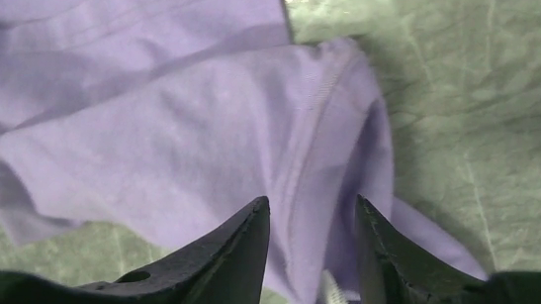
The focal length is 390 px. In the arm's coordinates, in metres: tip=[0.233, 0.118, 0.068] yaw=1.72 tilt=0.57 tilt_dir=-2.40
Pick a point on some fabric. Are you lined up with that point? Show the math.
Fabric: pixel (163, 102)
Going straight down, the gripper lands at: (325, 188)
Error right in the picture ≈ -0.084 m
Error up in the picture ≈ 0.028 m
Picture right, in the arm's axes = (cos(yaw), sin(yaw)) = (cos(1.72), sin(1.72)) = (-0.149, 0.989)
Picture up, in the arm's axes = (-sin(yaw), cos(yaw)) = (-0.989, -0.149)
Move = error right × picture right + error up × picture up = -0.084 × (-0.149, 0.989) + 0.028 × (-0.989, -0.149) = (-0.015, -0.087) m
Target = tip + move = (0.233, 0.118) + (-0.015, -0.087) = (0.218, 0.031) m
Distance to move = √((-0.015)² + (-0.087)²) = 0.088 m
Lined up (within 0.02 m)? 0.088 ≥ 0.02, so no
